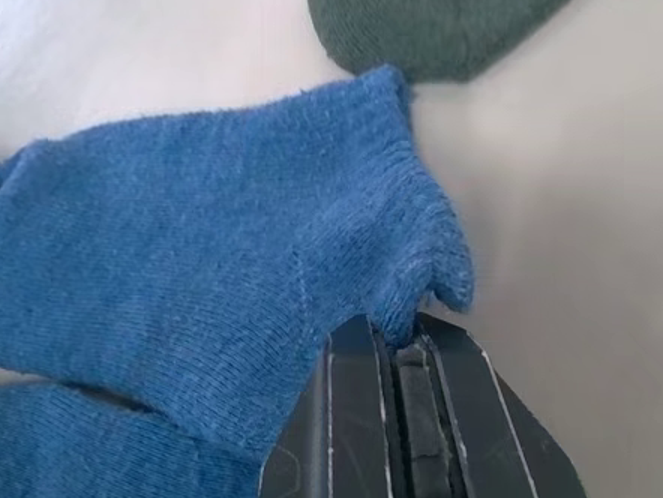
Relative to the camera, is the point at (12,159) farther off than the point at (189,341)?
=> Yes
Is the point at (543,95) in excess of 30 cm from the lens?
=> No
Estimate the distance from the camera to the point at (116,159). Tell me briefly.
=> Roughly 16.0 cm from the viewpoint.
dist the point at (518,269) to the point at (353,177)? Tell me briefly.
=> Roughly 3.8 cm in a straight line.
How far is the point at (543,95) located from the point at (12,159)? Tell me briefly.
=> About 14.7 cm.
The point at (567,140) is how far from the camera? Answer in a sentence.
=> It's 12.8 cm away.
